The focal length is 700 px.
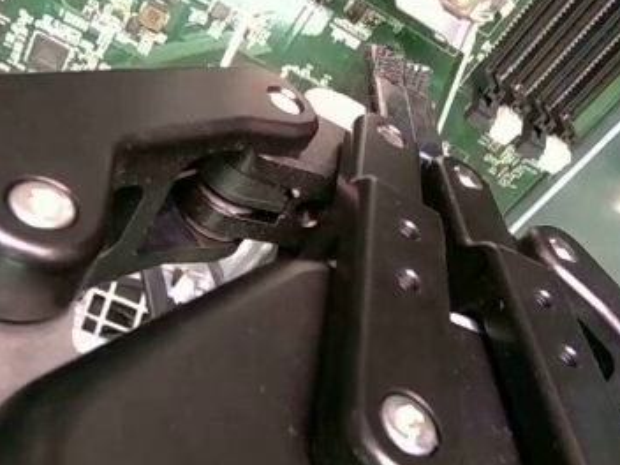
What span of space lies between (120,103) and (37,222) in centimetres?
2.9

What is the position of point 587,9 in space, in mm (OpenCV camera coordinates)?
(83, -67, 204)

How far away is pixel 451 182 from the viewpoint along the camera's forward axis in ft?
0.423

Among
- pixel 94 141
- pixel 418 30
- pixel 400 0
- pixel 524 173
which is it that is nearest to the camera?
pixel 94 141

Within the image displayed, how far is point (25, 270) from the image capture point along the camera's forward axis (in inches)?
2.76

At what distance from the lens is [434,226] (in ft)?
0.346

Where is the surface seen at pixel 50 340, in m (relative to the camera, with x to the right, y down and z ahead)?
(-0.028, 0.012, 0.076)

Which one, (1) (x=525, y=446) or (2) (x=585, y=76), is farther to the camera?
(2) (x=585, y=76)

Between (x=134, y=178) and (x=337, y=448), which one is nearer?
(x=337, y=448)

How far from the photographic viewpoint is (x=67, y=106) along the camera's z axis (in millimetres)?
88

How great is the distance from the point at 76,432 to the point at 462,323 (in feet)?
0.197

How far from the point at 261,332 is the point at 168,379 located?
0.047ft

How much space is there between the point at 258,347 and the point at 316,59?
0.159 meters

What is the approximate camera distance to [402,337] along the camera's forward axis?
8.0 cm

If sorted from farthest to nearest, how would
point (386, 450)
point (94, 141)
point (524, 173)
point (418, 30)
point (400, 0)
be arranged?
point (524, 173) > point (418, 30) > point (400, 0) > point (94, 141) > point (386, 450)

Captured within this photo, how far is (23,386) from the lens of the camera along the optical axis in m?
0.066

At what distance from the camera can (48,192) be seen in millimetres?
76

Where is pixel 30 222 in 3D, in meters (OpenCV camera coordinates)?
(-0.028, -0.001, 0.071)

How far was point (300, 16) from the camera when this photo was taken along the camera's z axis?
21.2 centimetres

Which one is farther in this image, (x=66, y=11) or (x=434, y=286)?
(x=66, y=11)

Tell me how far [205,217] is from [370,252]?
0.120 feet

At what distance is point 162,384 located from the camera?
0.067 m

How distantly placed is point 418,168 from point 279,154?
0.028 meters
